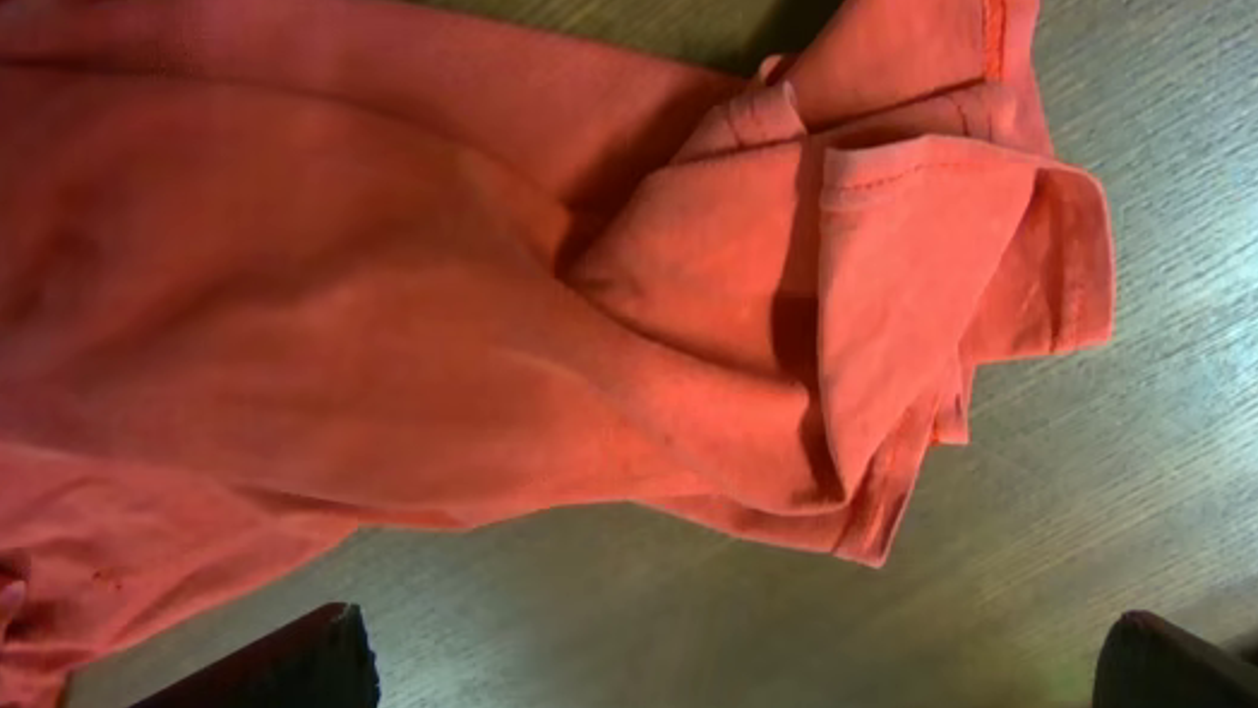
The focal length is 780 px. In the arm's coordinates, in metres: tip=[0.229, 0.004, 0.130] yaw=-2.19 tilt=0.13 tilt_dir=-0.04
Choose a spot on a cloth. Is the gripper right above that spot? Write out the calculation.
Cloth: pixel (435, 270)
Where the gripper would land: (770, 342)
Offset right in the picture ≈ -0.094 m
Offset up in the picture ≈ 0.019 m
Picture right, in the arm's axes = (cos(yaw), sin(yaw)) = (cos(-2.19), sin(-2.19)) = (-0.580, -0.814)
Picture up, in the arm's axes = (-sin(yaw), cos(yaw)) = (0.814, -0.580)
Move = offset right * picture right + offset up * picture up = -0.094 * (-0.580, -0.814) + 0.019 * (0.814, -0.580) = (0.070, 0.065) m
Goal = tip + move = (0.229, 0.004) + (0.070, 0.065) = (0.299, 0.069) m
Distance to move = sqrt(0.070^2 + 0.065^2) = 0.096 m
Lined up (within 0.02 m)? 0.096 >= 0.02, so no
